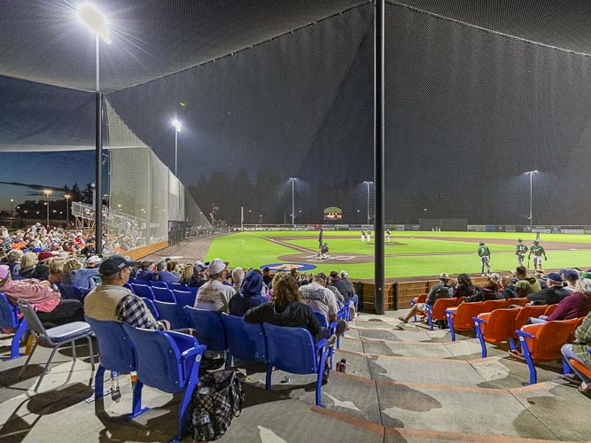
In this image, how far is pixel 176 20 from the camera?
7939 millimetres

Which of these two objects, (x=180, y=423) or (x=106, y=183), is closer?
(x=180, y=423)

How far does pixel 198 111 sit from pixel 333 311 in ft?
48.2

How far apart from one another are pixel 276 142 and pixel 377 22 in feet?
31.8

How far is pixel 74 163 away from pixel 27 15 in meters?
32.4

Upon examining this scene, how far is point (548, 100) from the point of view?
1624cm

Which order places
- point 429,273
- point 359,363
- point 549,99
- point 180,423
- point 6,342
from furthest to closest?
point 549,99
point 429,273
point 6,342
point 359,363
point 180,423

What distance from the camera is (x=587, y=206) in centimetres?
2296

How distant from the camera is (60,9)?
7.23m

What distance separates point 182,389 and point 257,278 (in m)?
1.38

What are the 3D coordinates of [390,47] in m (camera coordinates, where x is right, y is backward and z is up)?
(3.02, -9.41, 5.53)

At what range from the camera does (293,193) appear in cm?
1893

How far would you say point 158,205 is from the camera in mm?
17379

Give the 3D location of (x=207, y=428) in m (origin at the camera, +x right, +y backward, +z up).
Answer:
(-0.59, -2.06, -1.39)

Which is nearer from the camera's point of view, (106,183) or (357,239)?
(106,183)

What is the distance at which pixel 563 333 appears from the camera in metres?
3.25

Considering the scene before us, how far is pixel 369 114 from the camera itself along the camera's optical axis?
10.3m

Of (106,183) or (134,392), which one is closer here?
(134,392)

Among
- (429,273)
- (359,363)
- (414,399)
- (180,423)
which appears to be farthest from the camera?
(429,273)

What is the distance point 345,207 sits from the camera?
1688 centimetres

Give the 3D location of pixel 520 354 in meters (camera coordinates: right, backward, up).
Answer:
(3.17, -4.08, -1.87)

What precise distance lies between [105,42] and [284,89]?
715cm

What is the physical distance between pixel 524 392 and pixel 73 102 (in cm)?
1685
